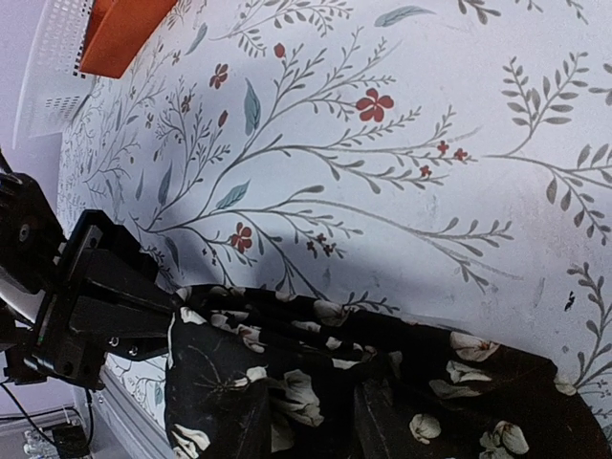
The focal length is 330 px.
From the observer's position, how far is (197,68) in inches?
7.37

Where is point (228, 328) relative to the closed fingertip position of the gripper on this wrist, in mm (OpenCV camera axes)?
(-27, -20, 7)

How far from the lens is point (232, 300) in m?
0.123

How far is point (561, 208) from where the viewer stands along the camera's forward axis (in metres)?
0.075

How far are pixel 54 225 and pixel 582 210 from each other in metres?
0.198

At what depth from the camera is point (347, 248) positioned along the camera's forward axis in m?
0.122

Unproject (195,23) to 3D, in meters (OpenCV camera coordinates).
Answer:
(-0.080, -0.145, 0.192)

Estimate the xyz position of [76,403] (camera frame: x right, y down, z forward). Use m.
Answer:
(-0.540, 0.409, 0.551)

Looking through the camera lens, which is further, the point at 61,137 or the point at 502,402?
the point at 61,137

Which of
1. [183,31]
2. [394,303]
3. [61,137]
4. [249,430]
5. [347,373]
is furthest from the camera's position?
[61,137]

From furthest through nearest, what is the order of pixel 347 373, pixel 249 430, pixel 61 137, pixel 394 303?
pixel 61 137 → pixel 394 303 → pixel 347 373 → pixel 249 430

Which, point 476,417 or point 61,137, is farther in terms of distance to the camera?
point 61,137

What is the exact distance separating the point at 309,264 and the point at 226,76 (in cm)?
11.6

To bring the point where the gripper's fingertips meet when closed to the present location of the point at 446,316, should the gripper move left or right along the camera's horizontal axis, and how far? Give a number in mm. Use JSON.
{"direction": "right", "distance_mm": 44}

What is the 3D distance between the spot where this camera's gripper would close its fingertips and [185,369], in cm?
4.3

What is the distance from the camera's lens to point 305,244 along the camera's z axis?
0.134 metres

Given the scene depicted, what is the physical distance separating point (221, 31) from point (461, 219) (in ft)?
0.572

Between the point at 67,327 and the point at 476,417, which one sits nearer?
the point at 476,417

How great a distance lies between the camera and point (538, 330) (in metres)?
0.079

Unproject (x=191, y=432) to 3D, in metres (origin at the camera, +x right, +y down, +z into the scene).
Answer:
(-0.040, 0.071, 0.093)

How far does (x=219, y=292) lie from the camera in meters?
0.124

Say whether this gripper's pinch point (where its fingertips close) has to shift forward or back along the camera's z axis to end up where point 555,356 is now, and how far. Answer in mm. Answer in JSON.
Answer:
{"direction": "back", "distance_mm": 18}

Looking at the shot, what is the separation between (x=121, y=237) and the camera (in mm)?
184

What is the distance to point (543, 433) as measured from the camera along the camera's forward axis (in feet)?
0.214

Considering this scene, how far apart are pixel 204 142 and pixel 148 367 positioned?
0.197m

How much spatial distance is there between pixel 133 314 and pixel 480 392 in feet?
0.495
